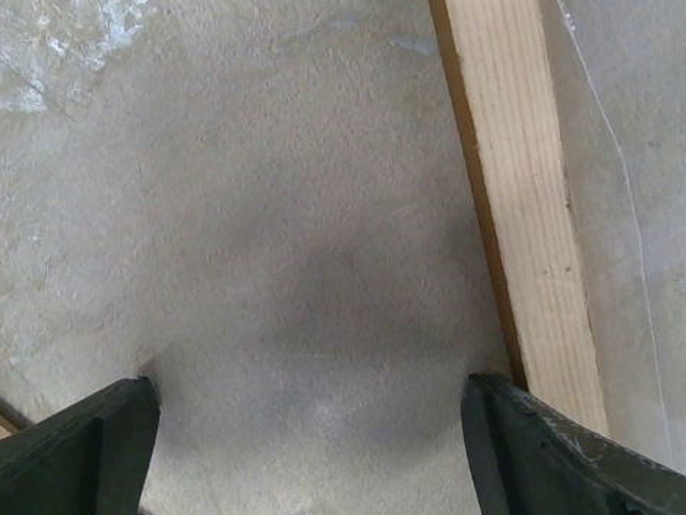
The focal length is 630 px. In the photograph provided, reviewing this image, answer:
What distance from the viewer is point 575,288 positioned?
0.448 ft

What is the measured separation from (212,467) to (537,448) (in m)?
0.088

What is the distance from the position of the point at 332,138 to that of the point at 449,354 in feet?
0.188

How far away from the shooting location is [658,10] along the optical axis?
121 mm

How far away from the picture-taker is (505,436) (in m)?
0.124

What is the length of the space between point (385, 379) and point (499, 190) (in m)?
0.053

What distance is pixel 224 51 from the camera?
124mm

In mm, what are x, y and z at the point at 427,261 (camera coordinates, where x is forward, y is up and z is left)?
(139, -1, -19)

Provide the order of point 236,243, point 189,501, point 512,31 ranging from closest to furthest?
point 512,31 → point 236,243 → point 189,501

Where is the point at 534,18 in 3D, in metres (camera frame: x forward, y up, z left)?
(0.117, 0.044, -0.035)

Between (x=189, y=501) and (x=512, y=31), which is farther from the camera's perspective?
(x=189, y=501)

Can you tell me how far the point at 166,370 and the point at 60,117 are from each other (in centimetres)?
6.1

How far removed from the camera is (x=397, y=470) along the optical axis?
0.159 meters

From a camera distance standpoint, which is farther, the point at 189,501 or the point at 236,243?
the point at 189,501

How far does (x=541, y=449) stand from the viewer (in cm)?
10.2

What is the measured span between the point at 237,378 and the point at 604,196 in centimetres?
9.2

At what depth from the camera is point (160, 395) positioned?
0.495 ft

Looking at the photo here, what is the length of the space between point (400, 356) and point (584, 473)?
65 mm

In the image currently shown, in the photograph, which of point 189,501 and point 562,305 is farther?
point 189,501

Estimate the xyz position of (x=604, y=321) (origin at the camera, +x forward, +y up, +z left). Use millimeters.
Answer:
(144, -15, -61)

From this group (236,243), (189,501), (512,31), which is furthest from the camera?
(189,501)

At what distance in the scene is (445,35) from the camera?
11.9 centimetres

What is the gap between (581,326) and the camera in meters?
0.140
